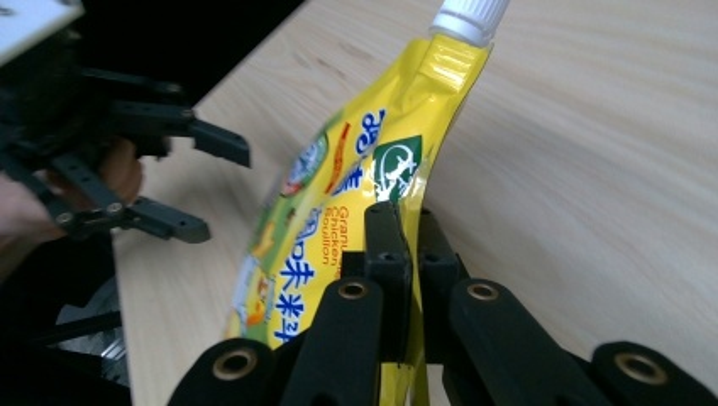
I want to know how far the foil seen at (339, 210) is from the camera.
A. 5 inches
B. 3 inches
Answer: A. 5 inches
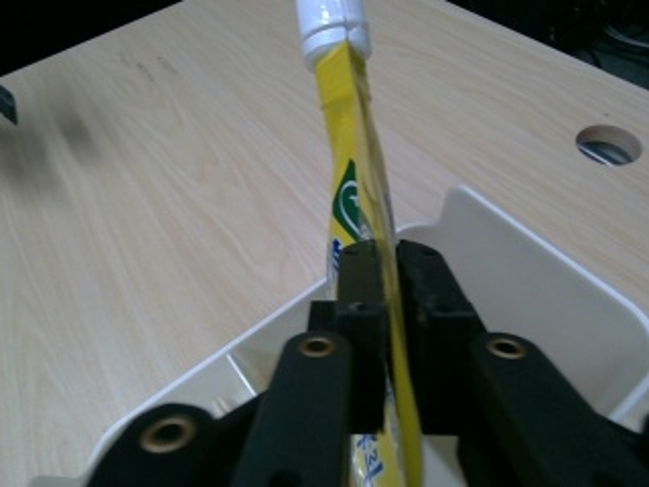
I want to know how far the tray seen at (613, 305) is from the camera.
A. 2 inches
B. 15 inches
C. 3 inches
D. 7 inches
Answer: D. 7 inches
